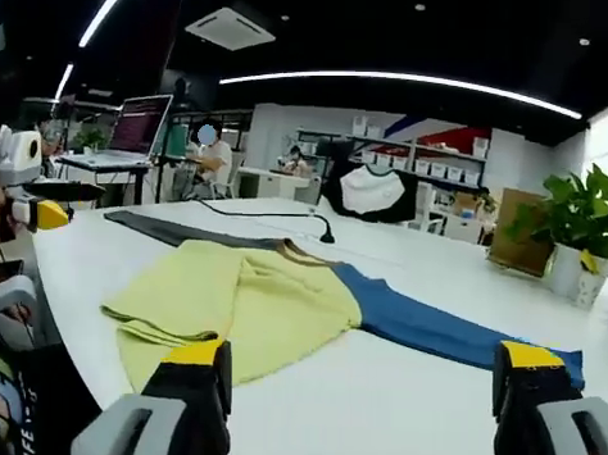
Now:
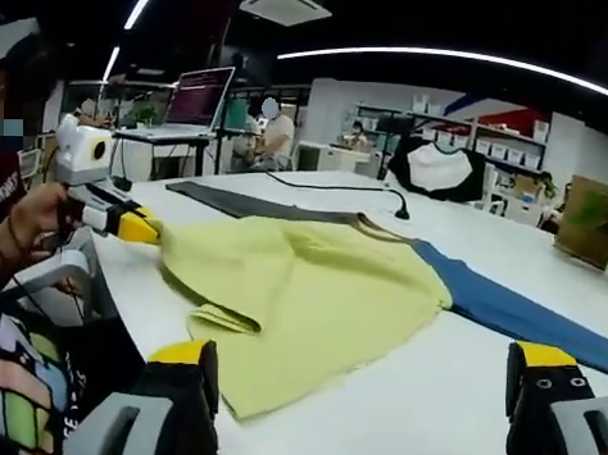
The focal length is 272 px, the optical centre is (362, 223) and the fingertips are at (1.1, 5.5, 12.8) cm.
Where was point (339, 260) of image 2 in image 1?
[263, 284]
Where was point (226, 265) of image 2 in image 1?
[163, 291]
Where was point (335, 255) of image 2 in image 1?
[260, 280]
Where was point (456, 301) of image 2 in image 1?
[365, 320]
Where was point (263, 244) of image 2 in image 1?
[198, 270]
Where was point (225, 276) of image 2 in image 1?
[162, 301]
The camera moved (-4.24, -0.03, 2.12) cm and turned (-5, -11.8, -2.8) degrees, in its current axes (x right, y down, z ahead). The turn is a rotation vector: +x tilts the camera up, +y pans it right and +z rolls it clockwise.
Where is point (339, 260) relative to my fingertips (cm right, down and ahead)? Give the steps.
In image 1: (263, 284)
Lens distortion: too large to triangulate
Depth by eye ≈ 34.1 cm
Right of the camera = (x − centre x) × depth / focal length = (339 − 362) × 34.1 / 272 = -2.9 cm
Down from the camera = (y − centre y) × depth / focal length = (260 − 223) × 34.1 / 272 = 4.6 cm
Offset = (right, down, depth) − fingertips = (-2.9, 4.6, 34.1) − (1.1, 5.5, 12.8) = (-4.0, -0.9, 21.3) cm
Is that point where the fingertips would close? no
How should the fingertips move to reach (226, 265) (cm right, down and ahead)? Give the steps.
In image 1: (163, 291)
Lens distortion: too large to triangulate
Depth by eye ≈ 25.2 cm
Right of the camera ≈ -14.0 cm
Down from the camera ≈ 4.4 cm
Offset = (right, down, depth) − fingertips = (-14.0, 4.4, 25.2) − (1.1, 5.5, 12.8) = (-15.1, -1.1, 12.4) cm
Is that point where the fingertips would close? no
